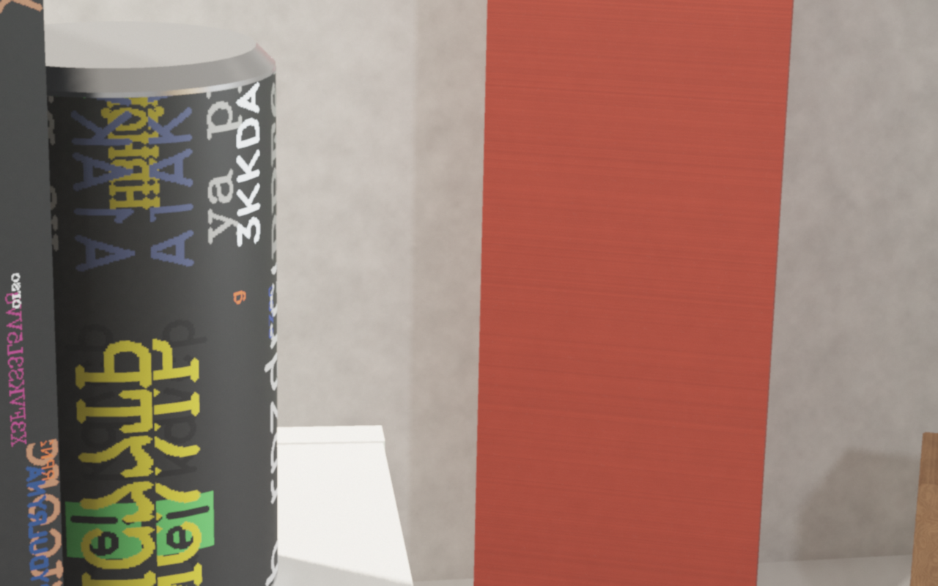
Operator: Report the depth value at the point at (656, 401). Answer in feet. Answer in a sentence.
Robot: The camera depth at the point at (656, 401) is 10.3 feet.
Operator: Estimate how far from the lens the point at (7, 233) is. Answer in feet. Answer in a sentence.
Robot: The distance from the camera to the point at (7, 233) is 1.2 feet.
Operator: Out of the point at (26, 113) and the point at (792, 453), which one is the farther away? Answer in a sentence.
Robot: Ranking the point at (26, 113) and the point at (792, 453) by depth, the farther comes out as the point at (792, 453).
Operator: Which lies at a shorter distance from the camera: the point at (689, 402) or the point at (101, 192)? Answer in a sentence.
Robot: Of the point at (689, 402) and the point at (101, 192), the shallower in depth is the point at (101, 192).
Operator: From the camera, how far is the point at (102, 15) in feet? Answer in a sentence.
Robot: From the lens, the point at (102, 15) is about 10.9 feet away.
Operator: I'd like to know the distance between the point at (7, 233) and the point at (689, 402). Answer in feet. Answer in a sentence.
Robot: A string stretched from the point at (7, 233) to the point at (689, 402) would measure 9.2 feet.
